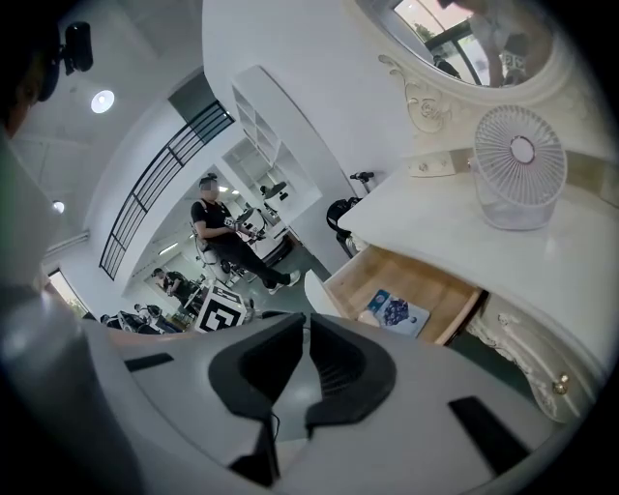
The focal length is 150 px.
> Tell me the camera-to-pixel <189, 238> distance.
about 12.1 ft
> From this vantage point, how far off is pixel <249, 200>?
about 10.3 ft
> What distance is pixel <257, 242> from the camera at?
about 8.4 ft
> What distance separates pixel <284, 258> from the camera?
about 8.7 ft
